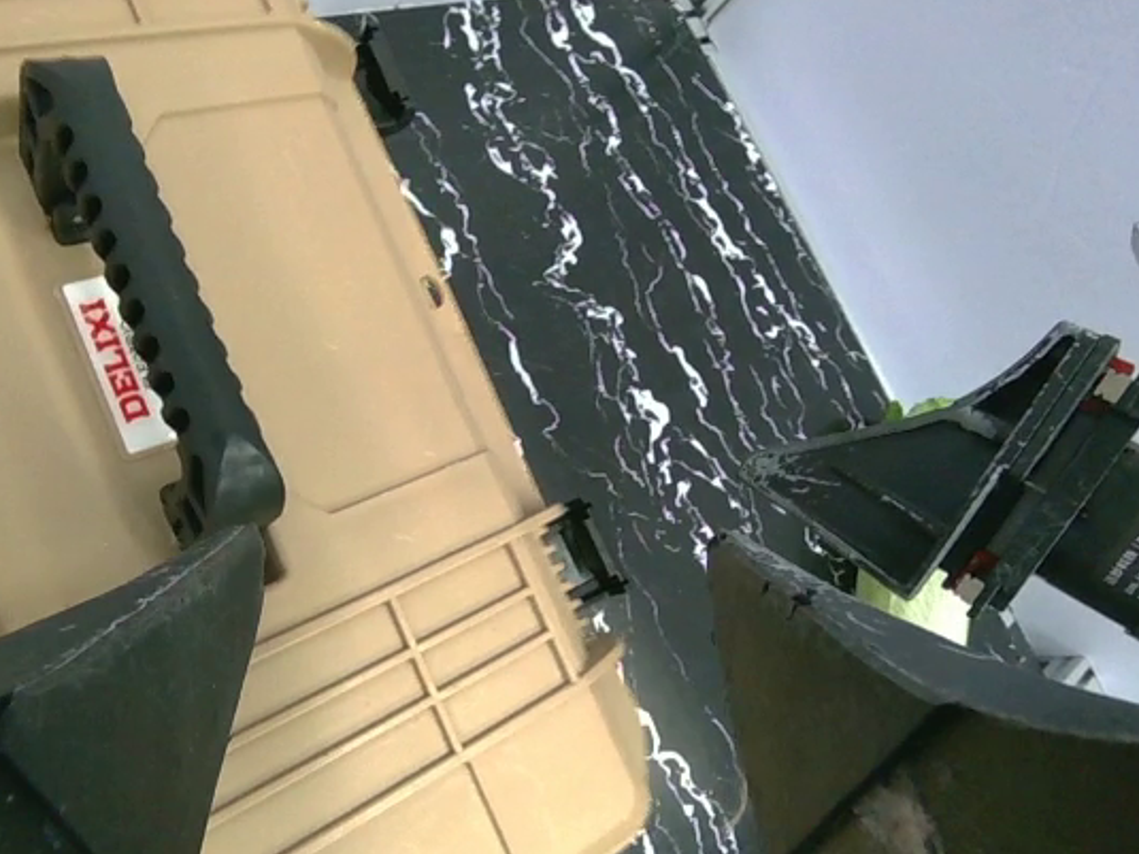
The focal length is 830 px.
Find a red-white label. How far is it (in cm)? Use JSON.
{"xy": [107, 337], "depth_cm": 26.5}
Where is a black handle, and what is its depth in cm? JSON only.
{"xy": [84, 156], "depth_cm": 21.7}
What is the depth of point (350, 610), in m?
0.255
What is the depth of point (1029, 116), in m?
0.655
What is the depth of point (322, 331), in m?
0.280
